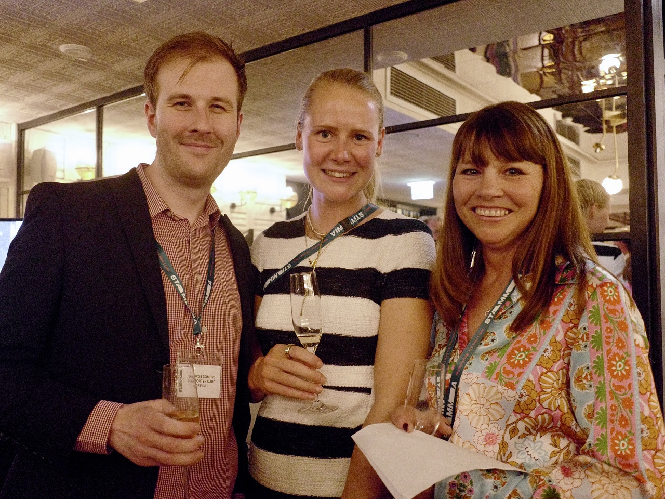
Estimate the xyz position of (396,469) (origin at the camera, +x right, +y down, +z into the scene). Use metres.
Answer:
(0.13, 0.44, 1.10)

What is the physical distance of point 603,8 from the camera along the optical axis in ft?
9.33

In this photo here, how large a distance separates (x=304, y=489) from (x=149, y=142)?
6423mm

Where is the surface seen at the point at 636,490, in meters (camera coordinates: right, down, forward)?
(0.62, 0.49, 1.14)

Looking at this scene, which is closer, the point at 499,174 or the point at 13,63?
the point at 499,174

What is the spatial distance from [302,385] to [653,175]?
1917mm

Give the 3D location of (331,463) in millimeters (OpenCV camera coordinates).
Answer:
(-4, 571, 1475)

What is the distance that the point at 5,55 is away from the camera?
4732 millimetres

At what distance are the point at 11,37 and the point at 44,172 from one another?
2725 mm

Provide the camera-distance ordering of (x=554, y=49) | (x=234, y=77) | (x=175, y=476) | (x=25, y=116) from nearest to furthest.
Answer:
(x=175, y=476) < (x=234, y=77) < (x=554, y=49) < (x=25, y=116)

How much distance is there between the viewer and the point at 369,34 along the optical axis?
379 centimetres

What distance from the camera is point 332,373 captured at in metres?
1.49

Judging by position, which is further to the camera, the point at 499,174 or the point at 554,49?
the point at 554,49

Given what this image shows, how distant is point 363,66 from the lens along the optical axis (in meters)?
3.83

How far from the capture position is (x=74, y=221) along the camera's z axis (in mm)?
1405

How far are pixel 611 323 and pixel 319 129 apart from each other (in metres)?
0.93

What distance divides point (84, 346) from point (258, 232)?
270 inches

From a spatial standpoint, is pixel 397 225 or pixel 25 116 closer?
pixel 397 225

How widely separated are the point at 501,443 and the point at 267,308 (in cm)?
74

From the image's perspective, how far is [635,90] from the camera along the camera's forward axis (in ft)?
8.24

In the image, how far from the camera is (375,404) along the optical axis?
1.42 metres

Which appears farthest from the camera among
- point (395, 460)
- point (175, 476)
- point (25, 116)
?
point (25, 116)

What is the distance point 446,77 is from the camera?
3558 millimetres
